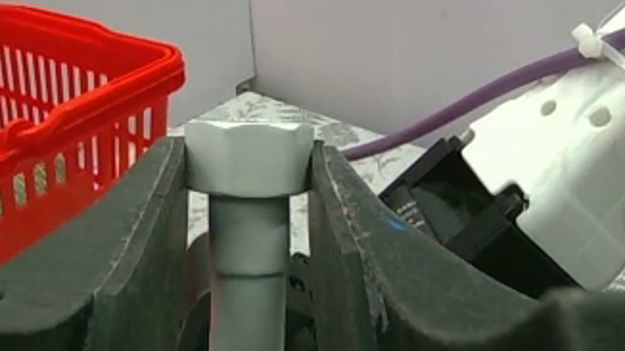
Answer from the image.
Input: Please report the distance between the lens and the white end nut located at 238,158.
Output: approximately 13.4 cm
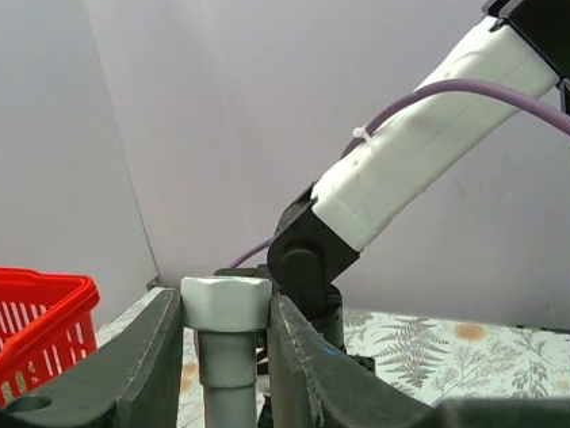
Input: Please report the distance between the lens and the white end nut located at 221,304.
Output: approximately 13.1 cm
